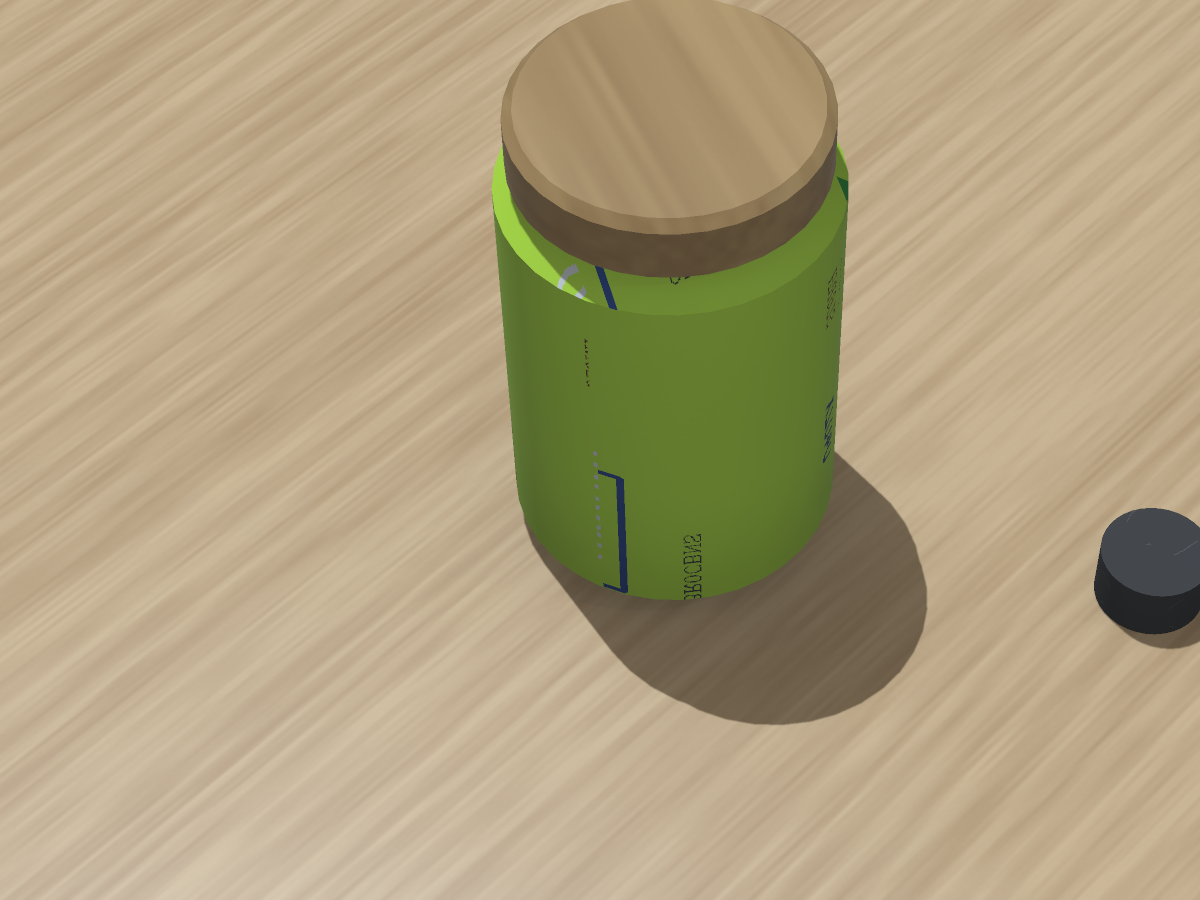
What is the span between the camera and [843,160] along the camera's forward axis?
0.52 meters

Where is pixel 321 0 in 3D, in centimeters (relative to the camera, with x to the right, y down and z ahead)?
(-6.8, -11.0, 69.0)

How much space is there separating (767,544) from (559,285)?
85mm

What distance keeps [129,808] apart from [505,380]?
128 mm

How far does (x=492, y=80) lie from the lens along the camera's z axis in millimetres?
671

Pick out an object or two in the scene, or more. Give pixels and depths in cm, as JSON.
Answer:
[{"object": "cap", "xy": [1149, 571], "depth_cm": 55.8}]

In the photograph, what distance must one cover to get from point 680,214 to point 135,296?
18.6 cm

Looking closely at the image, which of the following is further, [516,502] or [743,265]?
[516,502]

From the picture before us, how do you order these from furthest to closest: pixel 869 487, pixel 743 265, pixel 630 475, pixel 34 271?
pixel 34 271 > pixel 869 487 > pixel 630 475 > pixel 743 265

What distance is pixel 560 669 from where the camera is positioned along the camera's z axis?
564 mm

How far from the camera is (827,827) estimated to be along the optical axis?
1.768 ft

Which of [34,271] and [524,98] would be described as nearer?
[524,98]

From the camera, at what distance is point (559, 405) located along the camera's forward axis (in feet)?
1.74

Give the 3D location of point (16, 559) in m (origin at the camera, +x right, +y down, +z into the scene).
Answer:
(-0.121, 0.023, 0.585)

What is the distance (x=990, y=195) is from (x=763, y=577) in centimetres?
12.5

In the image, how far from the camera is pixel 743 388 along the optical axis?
20.43 inches

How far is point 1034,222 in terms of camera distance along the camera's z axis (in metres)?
0.64

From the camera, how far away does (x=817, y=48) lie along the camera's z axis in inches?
26.55
